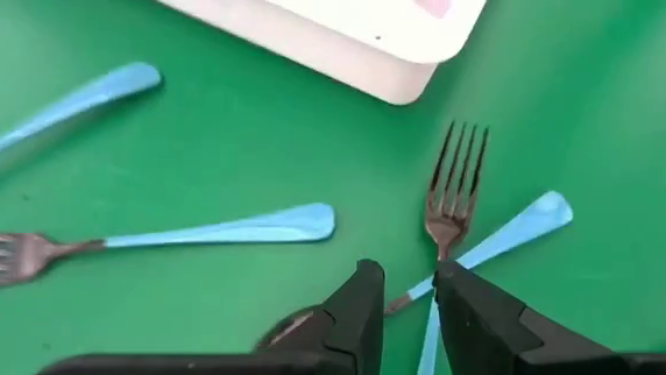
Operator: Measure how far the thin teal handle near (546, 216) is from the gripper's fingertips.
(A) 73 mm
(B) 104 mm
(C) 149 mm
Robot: B
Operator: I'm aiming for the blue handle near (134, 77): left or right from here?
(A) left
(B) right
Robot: A
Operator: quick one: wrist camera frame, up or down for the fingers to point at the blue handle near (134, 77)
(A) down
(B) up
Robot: B
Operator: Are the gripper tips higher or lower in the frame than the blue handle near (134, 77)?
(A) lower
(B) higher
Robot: A
